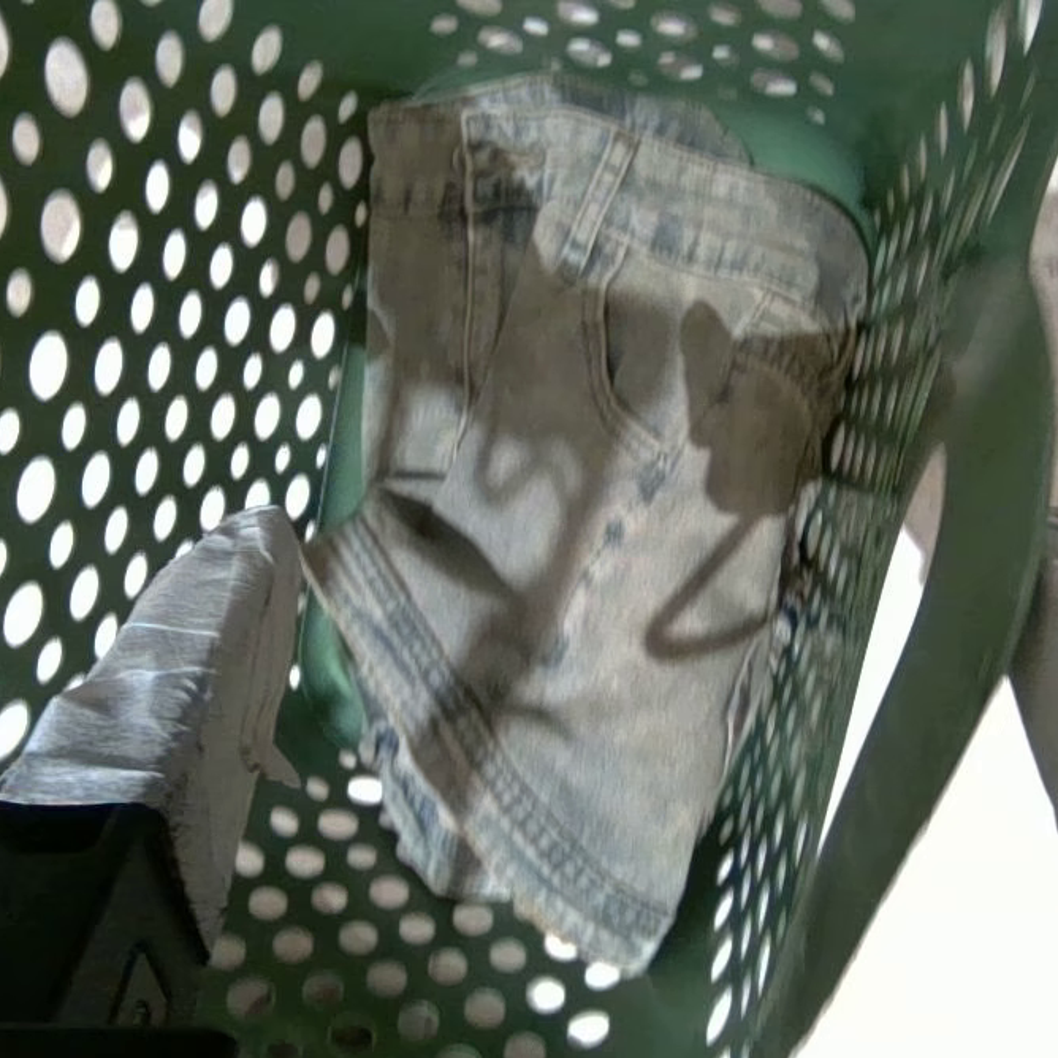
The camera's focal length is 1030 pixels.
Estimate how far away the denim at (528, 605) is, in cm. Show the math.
Real size ≈ 31.5 cm
Endpoints: (464, 894), (643, 96)
Apparent size = √((643 - 464)² + (894 - 96)²) = 818 px
Distance = focal length × real size / apparent size = 1030 × 31.5 / 818 = 39.7 cm
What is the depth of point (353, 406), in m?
0.445
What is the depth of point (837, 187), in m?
0.374
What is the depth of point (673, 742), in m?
0.334
